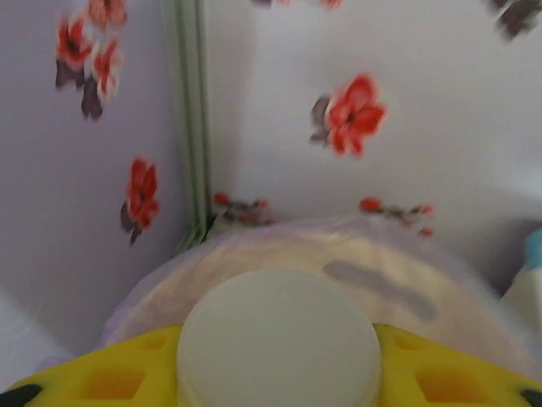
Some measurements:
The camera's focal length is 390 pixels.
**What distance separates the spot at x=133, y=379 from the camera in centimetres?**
7.1 cm.

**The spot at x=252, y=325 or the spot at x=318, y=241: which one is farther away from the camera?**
The spot at x=318, y=241.

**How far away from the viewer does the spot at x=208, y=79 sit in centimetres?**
50.4 cm.

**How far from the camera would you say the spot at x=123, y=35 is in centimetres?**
36.6 cm.

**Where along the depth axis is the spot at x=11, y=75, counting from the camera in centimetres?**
26.3 cm.

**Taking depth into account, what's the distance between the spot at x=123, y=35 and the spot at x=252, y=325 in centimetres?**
36.6 cm.

